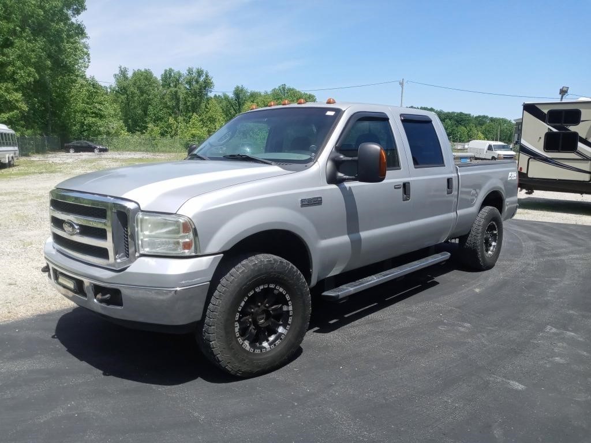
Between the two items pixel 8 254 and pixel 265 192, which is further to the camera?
pixel 8 254

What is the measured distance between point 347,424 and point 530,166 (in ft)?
44.2

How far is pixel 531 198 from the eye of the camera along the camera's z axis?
17047mm

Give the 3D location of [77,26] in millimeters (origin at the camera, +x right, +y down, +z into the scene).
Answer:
(-22540, -20158, 50531)

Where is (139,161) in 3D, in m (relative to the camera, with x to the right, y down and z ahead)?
(-12.12, -4.68, 38.03)

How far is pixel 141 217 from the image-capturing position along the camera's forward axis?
323 centimetres

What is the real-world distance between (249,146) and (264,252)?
1.28 metres

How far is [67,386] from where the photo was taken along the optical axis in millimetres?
3521

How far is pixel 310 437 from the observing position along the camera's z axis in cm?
296

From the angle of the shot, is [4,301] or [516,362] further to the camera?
[4,301]

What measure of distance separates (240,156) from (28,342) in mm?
2504

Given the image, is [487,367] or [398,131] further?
[398,131]

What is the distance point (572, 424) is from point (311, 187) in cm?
245

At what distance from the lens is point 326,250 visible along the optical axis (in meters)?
4.18

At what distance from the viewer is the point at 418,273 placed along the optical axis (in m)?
6.89

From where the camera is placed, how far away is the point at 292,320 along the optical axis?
153 inches

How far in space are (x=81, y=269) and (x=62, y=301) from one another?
225cm

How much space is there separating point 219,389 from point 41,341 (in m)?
1.90

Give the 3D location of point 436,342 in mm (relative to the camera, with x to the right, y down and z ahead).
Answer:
(1280, 1097, 4441)

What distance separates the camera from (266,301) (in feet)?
12.3

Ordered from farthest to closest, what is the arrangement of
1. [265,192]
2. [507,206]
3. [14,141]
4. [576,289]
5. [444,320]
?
[14,141] → [507,206] → [576,289] → [444,320] → [265,192]

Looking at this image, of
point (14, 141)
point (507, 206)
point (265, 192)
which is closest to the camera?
point (265, 192)

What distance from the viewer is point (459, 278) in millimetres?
6555
